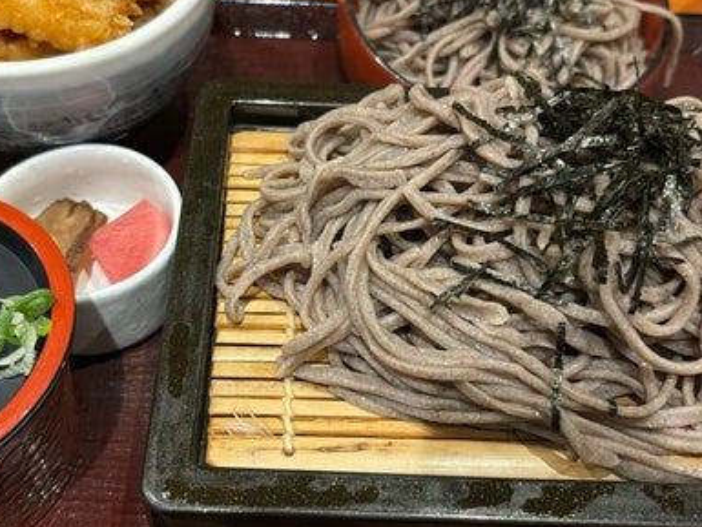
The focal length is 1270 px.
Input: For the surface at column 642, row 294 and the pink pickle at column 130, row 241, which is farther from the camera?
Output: The more distant is the pink pickle at column 130, row 241.
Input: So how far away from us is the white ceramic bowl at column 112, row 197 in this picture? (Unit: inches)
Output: Looks like 18.7 inches.
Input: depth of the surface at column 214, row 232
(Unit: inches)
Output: 16.2 inches or so.
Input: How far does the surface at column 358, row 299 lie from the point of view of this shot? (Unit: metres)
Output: 0.391 metres or so.
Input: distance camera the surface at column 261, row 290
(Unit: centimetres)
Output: I'd say 41.0 centimetres.
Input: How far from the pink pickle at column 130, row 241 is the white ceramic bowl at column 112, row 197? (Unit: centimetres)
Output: Around 3.2 centimetres, point to point.
